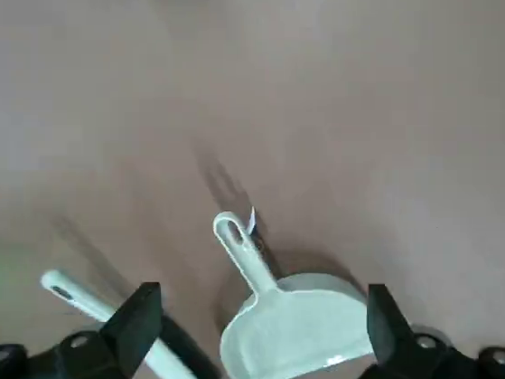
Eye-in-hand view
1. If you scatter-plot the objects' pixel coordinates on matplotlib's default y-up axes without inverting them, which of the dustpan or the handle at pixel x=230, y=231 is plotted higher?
the dustpan
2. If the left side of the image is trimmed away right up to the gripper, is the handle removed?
yes
